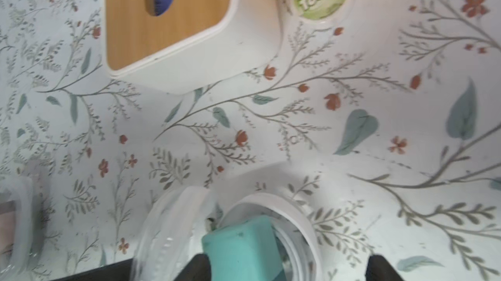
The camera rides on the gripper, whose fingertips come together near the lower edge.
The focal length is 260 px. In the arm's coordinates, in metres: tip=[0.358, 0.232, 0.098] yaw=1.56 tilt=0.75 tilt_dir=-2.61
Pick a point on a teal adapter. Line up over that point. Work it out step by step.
Teal adapter: at (249, 278)
Where the gripper would land: (345, 226)
Error right in the image ≈ -0.038 m
Error up in the image ≈ -0.018 m
Image right, in the arm's axes = (cos(yaw), sin(yaw)) = (cos(1.56), sin(1.56)) = (0.011, 1.000)
Image up, in the arm's axes = (-sin(yaw), cos(yaw)) = (-1.000, 0.011)
Move = error right · image right + error up · image up = -0.038 · (0.011, 1.000) + (-0.018) · (-1.000, 0.011) = (0.018, -0.038) m
New position = tip + move = (0.358, 0.232) + (0.018, -0.038) = (0.376, 0.194) m
Length of the move = √(0.018² + (-0.038)²) = 0.042 m
Lined up before the move (within 0.02 m)? 0.042 ≥ 0.02, so no
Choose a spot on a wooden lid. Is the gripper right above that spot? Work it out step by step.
Wooden lid: at (140, 33)
Where the gripper would land: (345, 226)
Error right in the image ≈ -0.124 m
Error up in the image ≈ 0.122 m
Image right, in the arm's axes = (cos(yaw), sin(yaw)) = (cos(1.56), sin(1.56)) = (0.011, 1.000)
Image up, in the arm's axes = (-sin(yaw), cos(yaw)) = (-1.000, 0.011)
Move = error right · image right + error up · image up = -0.124 · (0.011, 1.000) + 0.122 · (-1.000, 0.011) = (-0.123, -0.123) m
New position = tip + move = (0.358, 0.232) + (-0.123, -0.123) = (0.235, 0.109) m
Length of the move = √((-0.123)² + (-0.123)²) = 0.174 m
Lined up (within 0.02 m)? 0.174 ≥ 0.02, so no
